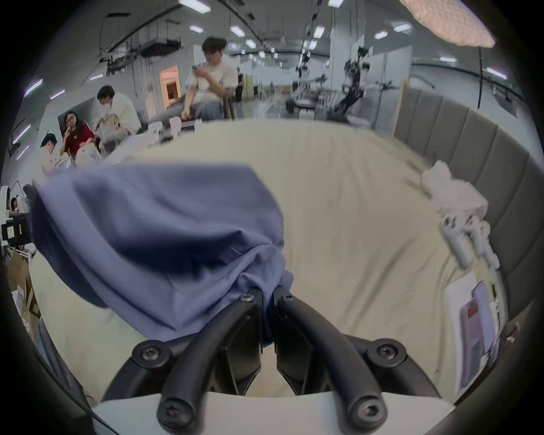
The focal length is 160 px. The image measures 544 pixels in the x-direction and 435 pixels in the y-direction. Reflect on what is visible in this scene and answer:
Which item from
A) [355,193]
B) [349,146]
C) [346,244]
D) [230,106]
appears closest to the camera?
[346,244]

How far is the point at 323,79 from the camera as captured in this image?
8.675 ft

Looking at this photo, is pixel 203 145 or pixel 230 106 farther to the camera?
pixel 230 106

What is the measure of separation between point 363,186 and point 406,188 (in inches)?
6.11

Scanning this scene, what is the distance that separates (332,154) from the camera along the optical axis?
0.433m

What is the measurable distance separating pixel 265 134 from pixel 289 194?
38.7 centimetres

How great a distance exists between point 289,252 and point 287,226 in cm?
4.6

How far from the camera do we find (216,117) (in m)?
0.955

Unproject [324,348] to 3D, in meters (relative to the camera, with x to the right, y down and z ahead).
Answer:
(0.021, 0.051, 0.048)

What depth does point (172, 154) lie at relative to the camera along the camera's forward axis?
46.3 cm

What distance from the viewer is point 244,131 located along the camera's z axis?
0.602 metres

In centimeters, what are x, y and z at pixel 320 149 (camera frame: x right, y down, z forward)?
(14.6, -21.0, 45.3)

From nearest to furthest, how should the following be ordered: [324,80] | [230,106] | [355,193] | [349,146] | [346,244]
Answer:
[346,244] < [355,193] < [349,146] < [230,106] < [324,80]

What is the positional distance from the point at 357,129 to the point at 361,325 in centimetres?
91.7

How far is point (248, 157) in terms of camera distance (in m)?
0.406

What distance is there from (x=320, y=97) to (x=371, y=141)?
143.75 inches

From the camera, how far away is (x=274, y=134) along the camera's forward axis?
0.561 m

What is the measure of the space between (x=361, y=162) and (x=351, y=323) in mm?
422

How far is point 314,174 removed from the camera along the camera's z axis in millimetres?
349

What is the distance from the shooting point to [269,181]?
324 mm

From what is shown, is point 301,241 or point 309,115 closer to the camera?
point 301,241

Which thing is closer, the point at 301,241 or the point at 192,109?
the point at 301,241

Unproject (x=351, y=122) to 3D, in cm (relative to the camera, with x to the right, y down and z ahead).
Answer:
(115.5, -139.0, 189.5)
